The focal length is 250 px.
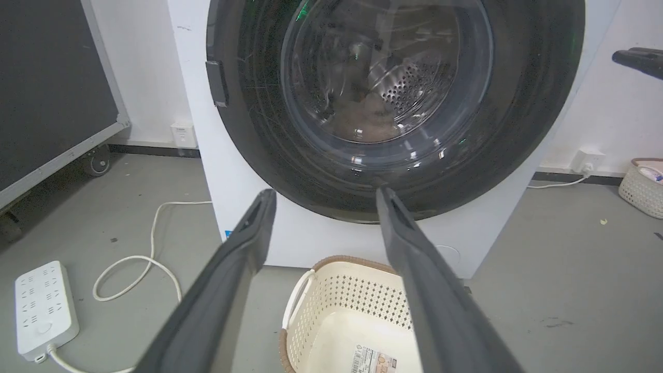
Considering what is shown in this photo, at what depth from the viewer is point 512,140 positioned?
1.173 ft

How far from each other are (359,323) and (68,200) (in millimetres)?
1072

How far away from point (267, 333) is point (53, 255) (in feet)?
2.193

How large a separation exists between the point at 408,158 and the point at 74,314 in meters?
0.777

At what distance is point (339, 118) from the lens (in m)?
0.447

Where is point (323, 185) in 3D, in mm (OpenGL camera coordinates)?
(-11, -9, -438)

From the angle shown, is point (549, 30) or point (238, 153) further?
point (238, 153)

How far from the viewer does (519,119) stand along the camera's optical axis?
1.131ft

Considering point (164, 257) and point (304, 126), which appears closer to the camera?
point (304, 126)

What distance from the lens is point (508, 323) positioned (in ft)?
1.865

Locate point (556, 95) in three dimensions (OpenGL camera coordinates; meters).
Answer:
(0.297, 0.113, -0.319)

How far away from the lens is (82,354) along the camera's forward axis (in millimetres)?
471

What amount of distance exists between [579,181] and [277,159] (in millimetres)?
1324

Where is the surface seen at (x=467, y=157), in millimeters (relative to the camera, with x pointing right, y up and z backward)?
(214, 36, -390)

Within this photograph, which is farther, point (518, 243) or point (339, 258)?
point (518, 243)

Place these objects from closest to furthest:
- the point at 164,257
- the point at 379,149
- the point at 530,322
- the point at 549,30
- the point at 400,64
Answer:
the point at 549,30 < the point at 400,64 < the point at 379,149 < the point at 530,322 < the point at 164,257

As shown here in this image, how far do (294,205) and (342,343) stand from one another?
298 millimetres

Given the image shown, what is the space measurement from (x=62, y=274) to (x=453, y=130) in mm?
933

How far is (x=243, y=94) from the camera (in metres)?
0.371

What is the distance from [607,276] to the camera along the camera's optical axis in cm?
67.4

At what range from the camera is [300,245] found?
582 millimetres

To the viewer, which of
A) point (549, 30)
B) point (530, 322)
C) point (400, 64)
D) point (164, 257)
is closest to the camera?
point (549, 30)

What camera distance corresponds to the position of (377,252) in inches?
22.95
